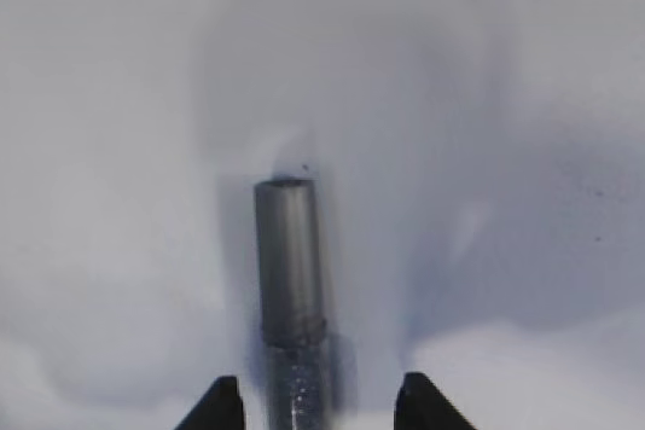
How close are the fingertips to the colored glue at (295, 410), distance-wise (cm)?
0.9 centimetres
